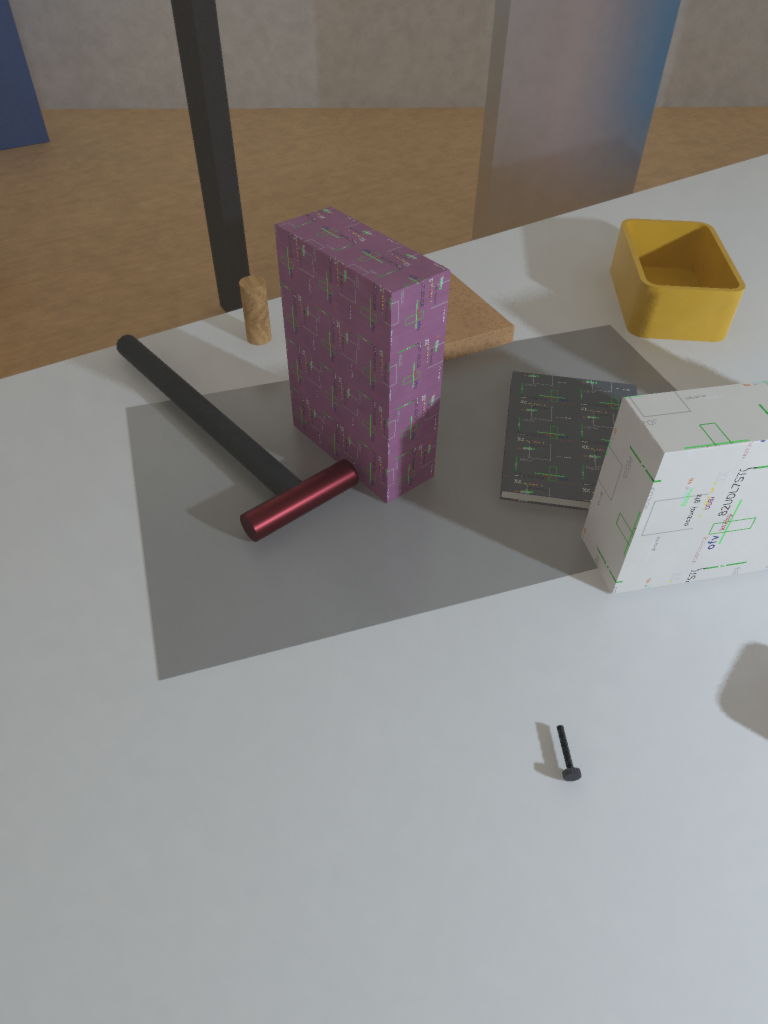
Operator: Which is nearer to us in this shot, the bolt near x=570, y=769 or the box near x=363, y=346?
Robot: The bolt
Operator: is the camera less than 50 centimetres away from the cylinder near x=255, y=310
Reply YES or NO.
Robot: NO
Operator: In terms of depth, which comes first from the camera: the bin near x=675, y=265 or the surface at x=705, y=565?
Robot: The surface at x=705, y=565
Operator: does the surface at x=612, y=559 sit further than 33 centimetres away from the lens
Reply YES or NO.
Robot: YES
